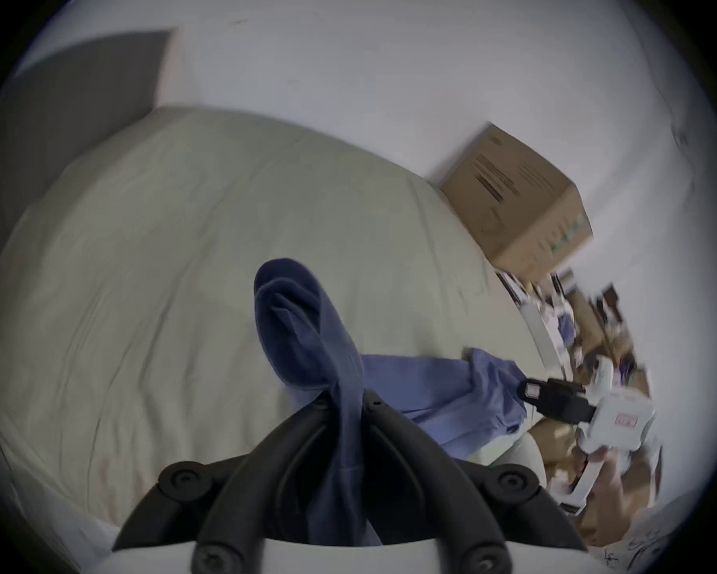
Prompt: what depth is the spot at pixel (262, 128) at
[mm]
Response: 635 millimeters.

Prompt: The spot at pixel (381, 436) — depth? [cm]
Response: 6.8 centimeters.

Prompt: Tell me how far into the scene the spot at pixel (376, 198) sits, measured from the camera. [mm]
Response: 638 millimeters.

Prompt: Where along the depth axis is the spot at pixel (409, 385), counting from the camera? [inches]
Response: 12.1 inches.

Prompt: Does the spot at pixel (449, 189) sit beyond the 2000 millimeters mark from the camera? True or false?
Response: False.

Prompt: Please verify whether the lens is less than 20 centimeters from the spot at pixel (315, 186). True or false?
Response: False.

